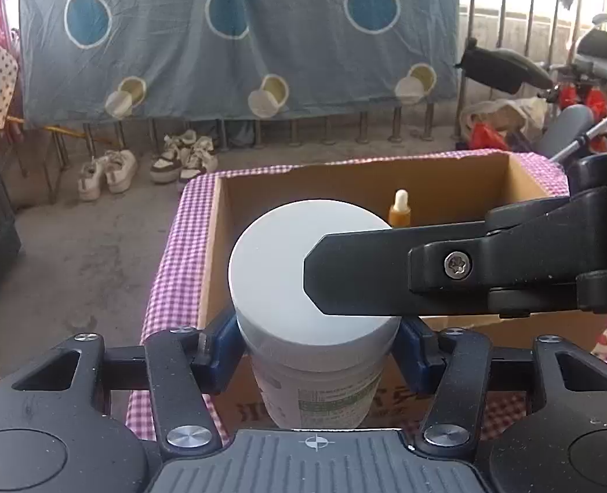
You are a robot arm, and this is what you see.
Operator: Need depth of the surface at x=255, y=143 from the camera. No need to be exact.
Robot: 172 centimetres
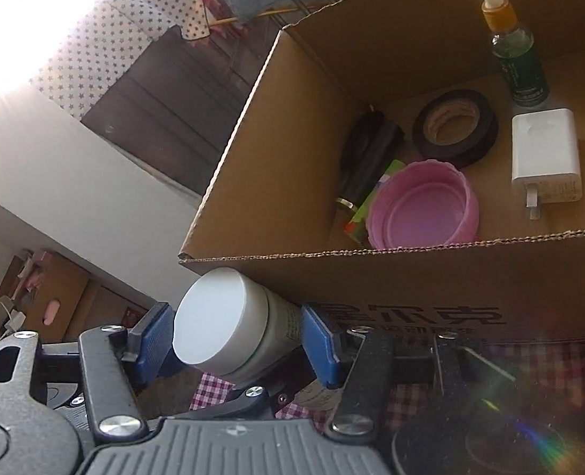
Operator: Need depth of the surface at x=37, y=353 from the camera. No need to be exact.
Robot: 7 centimetres
